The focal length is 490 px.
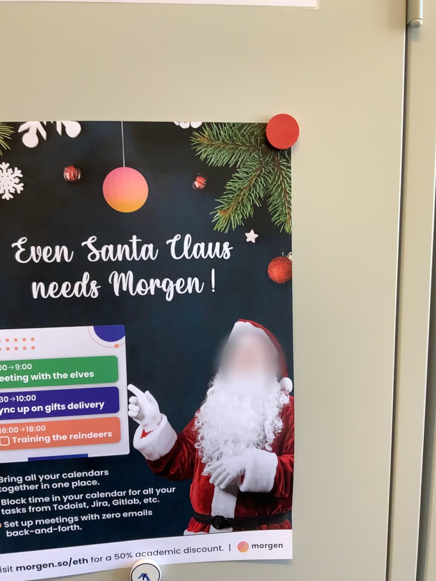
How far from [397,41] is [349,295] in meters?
0.23

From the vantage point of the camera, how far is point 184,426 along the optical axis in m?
0.45

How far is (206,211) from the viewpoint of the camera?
435 mm

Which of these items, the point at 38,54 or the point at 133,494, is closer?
the point at 38,54

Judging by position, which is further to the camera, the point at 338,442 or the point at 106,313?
the point at 338,442

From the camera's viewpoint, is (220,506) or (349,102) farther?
(220,506)

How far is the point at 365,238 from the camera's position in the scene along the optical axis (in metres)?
0.46

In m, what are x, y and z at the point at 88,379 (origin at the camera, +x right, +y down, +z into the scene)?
(-0.11, 0.08, 0.44)

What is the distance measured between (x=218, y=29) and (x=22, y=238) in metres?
0.25

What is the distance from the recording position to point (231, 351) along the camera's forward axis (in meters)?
0.45

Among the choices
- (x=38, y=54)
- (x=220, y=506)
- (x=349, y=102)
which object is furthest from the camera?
(x=220, y=506)

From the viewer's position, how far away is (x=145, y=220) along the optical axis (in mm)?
427

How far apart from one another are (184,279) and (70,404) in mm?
150

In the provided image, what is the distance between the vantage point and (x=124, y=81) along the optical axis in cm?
42

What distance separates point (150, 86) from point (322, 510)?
0.44m

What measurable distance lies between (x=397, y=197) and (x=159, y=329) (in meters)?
0.25

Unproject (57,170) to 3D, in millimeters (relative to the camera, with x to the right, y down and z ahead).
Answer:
(-138, -98, 419)

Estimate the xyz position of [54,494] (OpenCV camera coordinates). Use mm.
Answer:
(-150, 195, 451)

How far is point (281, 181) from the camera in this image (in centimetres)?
44

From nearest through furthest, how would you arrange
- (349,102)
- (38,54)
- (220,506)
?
1. (38,54)
2. (349,102)
3. (220,506)

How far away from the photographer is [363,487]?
49 cm

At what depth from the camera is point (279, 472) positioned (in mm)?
471

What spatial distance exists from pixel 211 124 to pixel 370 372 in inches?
11.0
